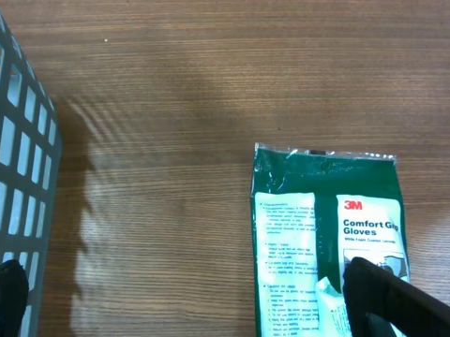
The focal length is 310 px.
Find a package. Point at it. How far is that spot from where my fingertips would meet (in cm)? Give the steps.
Where the fingertips would meet: pixel (184, 277), depth ≈ 9.5 cm
Package: pixel (328, 210), depth ≈ 26.3 cm
Forward = object depth - fingertip depth = 26.3 - 9.5 = 16.8 cm
Right of the fingertips ≈ 12.3 cm
Down from the fingertips ≈ 0.2 cm
Distance = √(forward² + right² + down²) = √(16.8² + 12.3² + 0.2²) = 20.8 cm
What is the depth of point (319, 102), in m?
0.31
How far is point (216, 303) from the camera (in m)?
0.26
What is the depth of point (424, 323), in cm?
6.2
